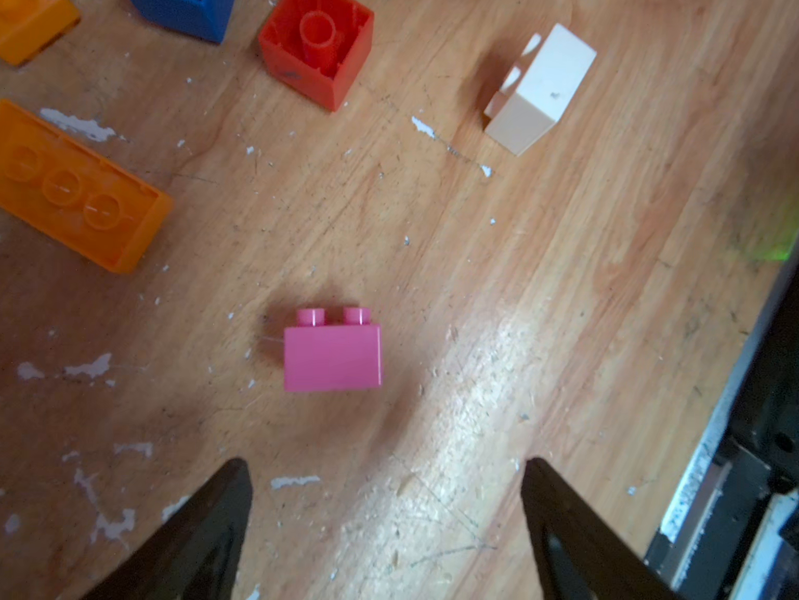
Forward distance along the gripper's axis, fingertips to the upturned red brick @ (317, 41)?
Around 4.0 inches.
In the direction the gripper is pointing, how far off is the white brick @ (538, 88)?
Around 3.3 inches.
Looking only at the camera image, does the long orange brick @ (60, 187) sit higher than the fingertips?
Yes.
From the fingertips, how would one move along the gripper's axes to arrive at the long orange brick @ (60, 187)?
4.6 inches to the left, then 2.3 inches up, then 2.5 inches forward.
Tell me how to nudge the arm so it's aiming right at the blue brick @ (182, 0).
2.8 inches to the left, then 4.5 inches up.
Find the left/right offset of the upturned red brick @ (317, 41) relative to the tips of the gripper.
1.1 inches to the left.
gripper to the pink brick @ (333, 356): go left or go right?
Left.
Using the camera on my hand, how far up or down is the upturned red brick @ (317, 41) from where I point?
4.1 inches up.
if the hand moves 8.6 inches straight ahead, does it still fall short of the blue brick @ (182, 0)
No.
